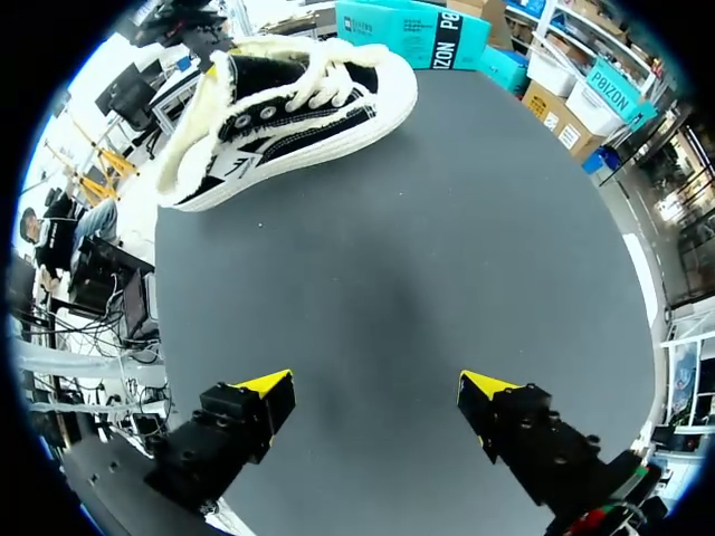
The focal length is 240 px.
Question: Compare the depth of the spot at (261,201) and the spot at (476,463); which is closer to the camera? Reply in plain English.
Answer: The spot at (476,463), by the look of it.

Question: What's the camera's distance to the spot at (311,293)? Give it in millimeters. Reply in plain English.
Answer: Looks like 201 mm.

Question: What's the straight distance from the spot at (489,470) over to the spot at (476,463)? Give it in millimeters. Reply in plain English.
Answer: Around 22 mm, point to point.

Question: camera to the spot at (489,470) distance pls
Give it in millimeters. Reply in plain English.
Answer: It's roughly 157 mm from the lens.

